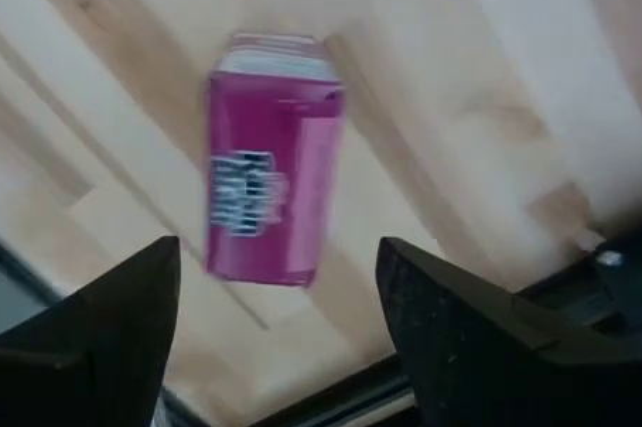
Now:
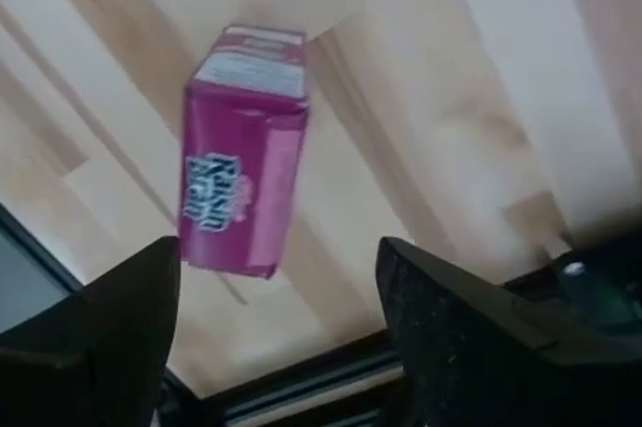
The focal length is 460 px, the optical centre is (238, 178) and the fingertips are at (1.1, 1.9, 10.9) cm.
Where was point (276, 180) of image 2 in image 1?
[313, 175]
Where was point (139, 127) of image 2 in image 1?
[148, 148]
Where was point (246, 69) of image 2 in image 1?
[270, 61]
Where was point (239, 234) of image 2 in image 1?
[275, 238]
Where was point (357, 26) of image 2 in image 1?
[364, 28]
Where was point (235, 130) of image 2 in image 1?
[265, 123]
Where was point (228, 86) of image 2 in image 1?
[256, 76]
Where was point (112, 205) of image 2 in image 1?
[123, 234]
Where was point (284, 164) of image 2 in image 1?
[321, 158]
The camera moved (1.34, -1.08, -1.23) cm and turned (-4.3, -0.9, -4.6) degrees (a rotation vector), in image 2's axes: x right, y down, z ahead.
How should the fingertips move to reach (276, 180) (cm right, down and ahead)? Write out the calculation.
Match in image 1: (313, 175)
Lens distortion: small
Corrected for the turn = (313, 175) rotated by (4.3, 0.9, 4.6) degrees = (322, 147)
Shift in x = 322 − 276 = 46 px
Pixels from centre = 322 − 238 = 84 px
Depth = (focal length × move right − pixels from centre × move ahead) / shift = (460 × 1.34 − 84 × (-1.23)) / 46 = (616.4 − (-103.32)) / 46 = 719.72 / 46 = 15.6 cm
Right of the camera = (x − centre x) × depth / focal length = (276 − 238) × 15.6 / 460 = 1.3 cm
Down from the camera = (y − centre y) × depth / focal length = (180 − 178) × 15.6 / 460 = 0.1 cm
Offset = (right, down, depth) − fingertips = (1.3, 0.1, 15.6) − (1.1, 1.9, 10.9) = (0.2, -1.8, 4.7) cm
Between the fingers? no
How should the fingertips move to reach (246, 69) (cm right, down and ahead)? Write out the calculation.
Match in image 1: (270, 61)
Lens distortion: small
Corrected for the turn = (270, 61) rotated by (4.3, 0.9, 4.6) degrees = (289, 27)
Shift in x = 289 − 246 = 43 px
Pixels from centre = 289 − 238 = 51 px
Depth = (focal length × move right − pixels from centre × move ahead) / shift = (460 × 1.34 − 51 × (-1.23)) / 43 = (616.4 − (-62.73)) / 43 = 679.13 / 43 = 15.8 cm
Right of the camera = (x − centre x) × depth / focal length = (246 − 238) × 15.8 / 460 = 0.3 cm
Down from the camera = (y − centre y) × depth / focal length = (69 − 178) × 15.8 / 460 = -3.7 cm
Offset = (right, down, depth) − fingertips = (0.3, -3.7, 15.8) − (1.1, 1.9, 10.9) = (-0.8, -5.6, 4.9) cm
Between the fingers? no
